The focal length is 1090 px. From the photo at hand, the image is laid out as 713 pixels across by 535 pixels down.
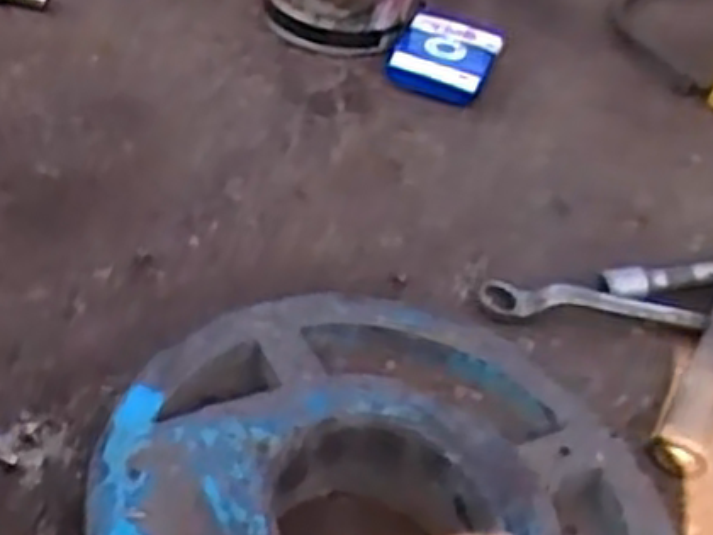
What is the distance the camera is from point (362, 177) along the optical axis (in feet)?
2.31

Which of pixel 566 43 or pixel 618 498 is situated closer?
pixel 618 498

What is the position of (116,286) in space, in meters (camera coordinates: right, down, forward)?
(-0.138, 0.011, 0.616)

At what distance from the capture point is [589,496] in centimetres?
50.1

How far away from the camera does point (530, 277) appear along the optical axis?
656 mm

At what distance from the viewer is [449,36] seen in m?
0.79

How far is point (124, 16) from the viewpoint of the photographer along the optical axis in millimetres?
805

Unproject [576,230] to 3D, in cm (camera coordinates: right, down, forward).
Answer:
(13.4, -2.3, 70.7)

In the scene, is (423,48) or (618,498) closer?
(618,498)

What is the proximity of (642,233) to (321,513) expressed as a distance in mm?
294

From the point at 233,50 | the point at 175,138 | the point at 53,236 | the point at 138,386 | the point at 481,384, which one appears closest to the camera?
the point at 138,386

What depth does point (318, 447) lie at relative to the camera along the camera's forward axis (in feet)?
1.59

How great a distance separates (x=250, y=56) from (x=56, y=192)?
199 mm

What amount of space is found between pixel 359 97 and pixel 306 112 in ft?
0.14

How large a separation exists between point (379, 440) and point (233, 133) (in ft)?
0.94

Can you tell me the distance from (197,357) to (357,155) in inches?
10.04

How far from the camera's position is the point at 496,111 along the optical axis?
769 mm

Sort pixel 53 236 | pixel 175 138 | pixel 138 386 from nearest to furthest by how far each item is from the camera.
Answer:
pixel 138 386, pixel 53 236, pixel 175 138

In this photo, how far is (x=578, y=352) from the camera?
2.110 feet

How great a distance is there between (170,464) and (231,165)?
0.922ft

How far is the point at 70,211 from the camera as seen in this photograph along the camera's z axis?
0.65 m

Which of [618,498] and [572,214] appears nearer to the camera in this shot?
[618,498]

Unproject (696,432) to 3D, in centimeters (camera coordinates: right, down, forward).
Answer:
(17.1, 8.4, 59.0)
